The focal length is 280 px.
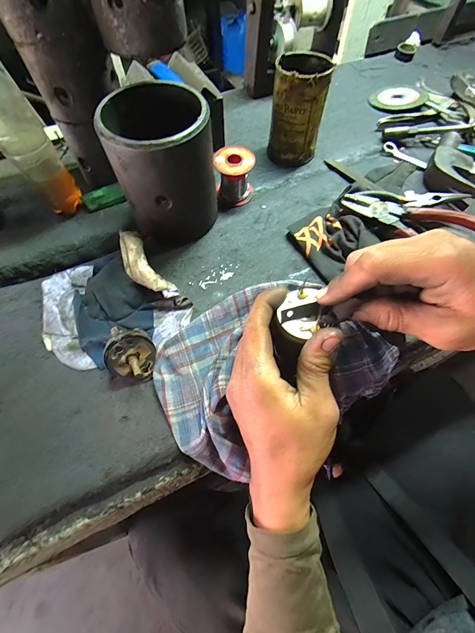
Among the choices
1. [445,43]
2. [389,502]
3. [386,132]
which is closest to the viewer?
[389,502]

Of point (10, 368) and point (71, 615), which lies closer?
point (10, 368)

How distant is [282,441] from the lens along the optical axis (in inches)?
7.63

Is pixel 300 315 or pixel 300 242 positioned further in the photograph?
pixel 300 242

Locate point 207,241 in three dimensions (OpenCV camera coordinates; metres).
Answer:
(-0.040, -0.100, 0.369)

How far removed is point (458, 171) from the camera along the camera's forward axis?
0.374 m

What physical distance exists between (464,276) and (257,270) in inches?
8.63

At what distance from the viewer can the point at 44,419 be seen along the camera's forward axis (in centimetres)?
27.4

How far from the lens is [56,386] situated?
288 mm

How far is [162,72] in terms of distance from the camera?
40.8 centimetres

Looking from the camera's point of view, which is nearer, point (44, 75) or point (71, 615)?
point (44, 75)

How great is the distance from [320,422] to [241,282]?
0.645 feet

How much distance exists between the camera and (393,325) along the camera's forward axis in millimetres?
197

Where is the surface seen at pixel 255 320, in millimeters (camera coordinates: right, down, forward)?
(14, 3, 212)

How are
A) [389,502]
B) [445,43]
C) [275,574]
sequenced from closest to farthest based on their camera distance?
[275,574] → [389,502] → [445,43]

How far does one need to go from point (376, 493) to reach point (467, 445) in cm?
17.0

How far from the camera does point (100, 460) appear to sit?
0.251 m

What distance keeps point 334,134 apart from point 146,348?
1.574 feet

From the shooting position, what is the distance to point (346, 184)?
41.8 cm

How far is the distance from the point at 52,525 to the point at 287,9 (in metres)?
0.756

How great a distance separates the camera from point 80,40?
0.907ft

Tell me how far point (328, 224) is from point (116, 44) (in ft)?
0.960

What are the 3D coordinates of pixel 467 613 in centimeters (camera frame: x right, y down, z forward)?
(23.8, 30.9, 28.8)
